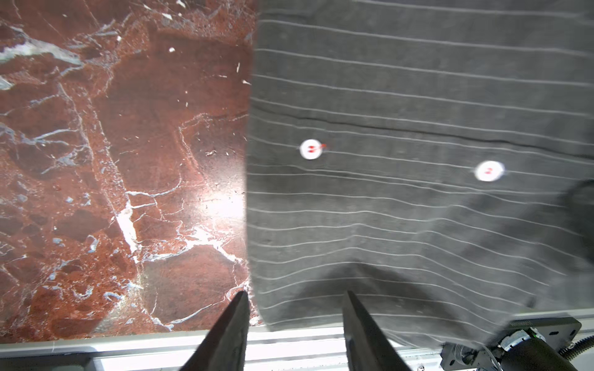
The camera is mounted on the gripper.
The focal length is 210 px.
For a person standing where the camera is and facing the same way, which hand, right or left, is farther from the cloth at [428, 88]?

Left

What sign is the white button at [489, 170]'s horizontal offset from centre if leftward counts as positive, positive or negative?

Negative

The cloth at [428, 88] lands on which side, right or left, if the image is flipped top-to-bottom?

Right

